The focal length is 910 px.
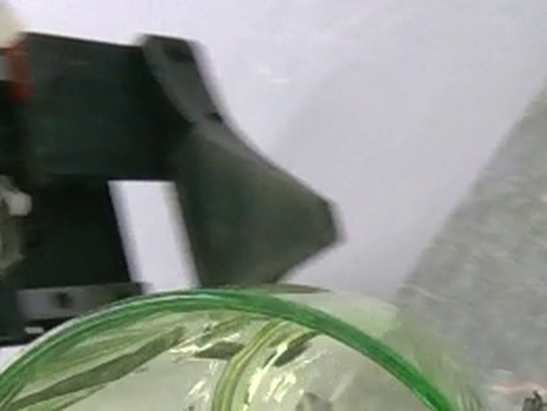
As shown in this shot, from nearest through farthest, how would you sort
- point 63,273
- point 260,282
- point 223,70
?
point 260,282, point 63,273, point 223,70

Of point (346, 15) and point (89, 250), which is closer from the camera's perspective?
point (89, 250)

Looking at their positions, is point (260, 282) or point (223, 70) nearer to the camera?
point (260, 282)

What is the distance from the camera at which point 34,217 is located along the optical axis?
32.4cm

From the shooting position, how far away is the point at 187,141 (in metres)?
0.325

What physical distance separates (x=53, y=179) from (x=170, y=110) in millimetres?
44

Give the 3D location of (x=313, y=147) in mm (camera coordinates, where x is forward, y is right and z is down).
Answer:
(760, 35, -46)

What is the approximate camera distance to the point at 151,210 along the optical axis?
2.509 feet

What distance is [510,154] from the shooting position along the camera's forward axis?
2.221 ft

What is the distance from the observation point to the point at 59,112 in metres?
0.328

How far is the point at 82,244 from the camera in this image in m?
0.331

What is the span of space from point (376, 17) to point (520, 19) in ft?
0.404

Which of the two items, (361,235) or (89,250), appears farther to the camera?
(361,235)

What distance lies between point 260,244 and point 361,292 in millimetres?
510

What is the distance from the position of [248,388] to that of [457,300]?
471 millimetres

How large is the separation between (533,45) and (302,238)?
54.6 cm

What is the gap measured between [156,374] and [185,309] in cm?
1.8

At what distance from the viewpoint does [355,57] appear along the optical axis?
74.7cm

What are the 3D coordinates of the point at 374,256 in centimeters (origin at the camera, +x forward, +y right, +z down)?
(78.9, 8.7, 4.4)

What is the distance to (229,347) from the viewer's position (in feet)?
0.532

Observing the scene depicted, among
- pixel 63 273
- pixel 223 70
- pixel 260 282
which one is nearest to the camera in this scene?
pixel 260 282

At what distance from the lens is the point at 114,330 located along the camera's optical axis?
0.156 meters

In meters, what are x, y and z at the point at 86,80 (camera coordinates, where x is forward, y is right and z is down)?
(0.337, -0.059, -0.041)
